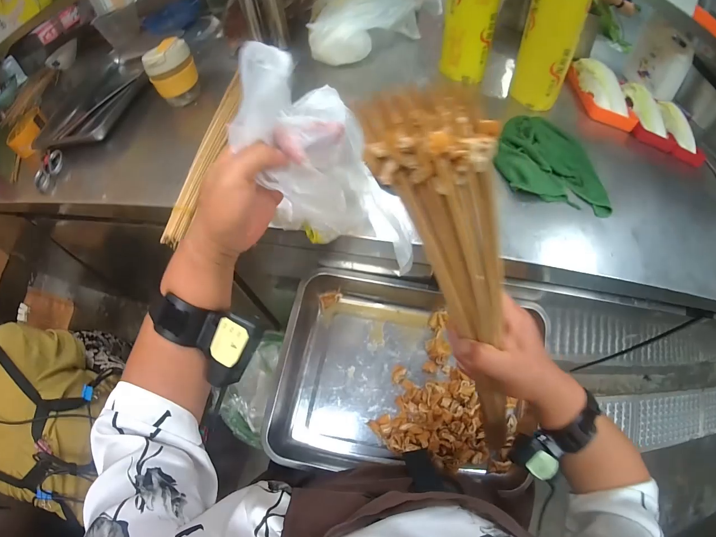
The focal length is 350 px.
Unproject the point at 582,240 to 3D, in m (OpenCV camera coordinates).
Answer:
(0.305, -0.038, 0.393)

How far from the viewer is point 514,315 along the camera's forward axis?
0.27 meters

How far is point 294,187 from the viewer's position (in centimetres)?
26.8

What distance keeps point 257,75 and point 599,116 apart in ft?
2.02

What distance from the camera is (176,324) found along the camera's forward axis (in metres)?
0.24

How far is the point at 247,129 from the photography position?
0.23 meters

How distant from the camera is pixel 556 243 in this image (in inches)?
15.50

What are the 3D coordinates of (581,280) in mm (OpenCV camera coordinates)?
(314, 16, 409)

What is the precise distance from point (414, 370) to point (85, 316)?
144.0 cm

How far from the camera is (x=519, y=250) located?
1.278 feet

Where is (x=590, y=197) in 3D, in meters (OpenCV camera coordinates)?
(0.344, -0.103, 0.414)

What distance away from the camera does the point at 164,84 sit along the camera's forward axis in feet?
1.50

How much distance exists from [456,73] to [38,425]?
36.84 inches

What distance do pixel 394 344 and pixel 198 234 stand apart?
348 millimetres

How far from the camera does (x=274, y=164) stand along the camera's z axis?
0.25 metres

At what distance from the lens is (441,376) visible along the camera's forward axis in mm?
479

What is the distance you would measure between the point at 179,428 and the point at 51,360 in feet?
1.56
